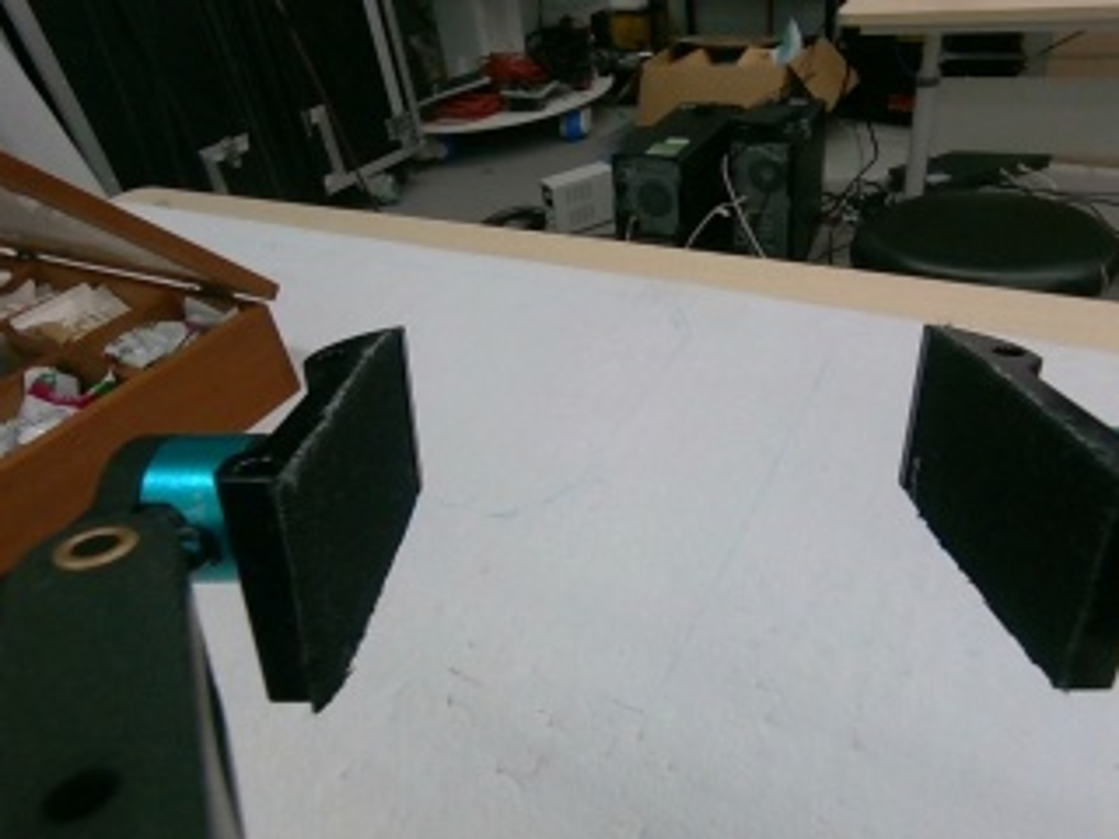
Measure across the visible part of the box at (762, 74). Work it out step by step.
Real span ≈ 71.1 cm
Edge pixels: (642, 84), (847, 68)
Span in pixels = √((847 − 642)² + (84 − 68)²) = 206 px
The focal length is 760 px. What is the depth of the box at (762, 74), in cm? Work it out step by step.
Distance from the camera = focal length × real span / span in pixels = 760 × 71.1 / 206 = 262.3 cm
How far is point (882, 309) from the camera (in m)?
0.418
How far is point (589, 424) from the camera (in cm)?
34.2
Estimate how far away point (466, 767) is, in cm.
21.9
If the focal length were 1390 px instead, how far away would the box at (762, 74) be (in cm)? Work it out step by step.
Distance from the camera = focal length × real span / span in pixels = 1390 × 71.1 / 206 = 479.8 cm
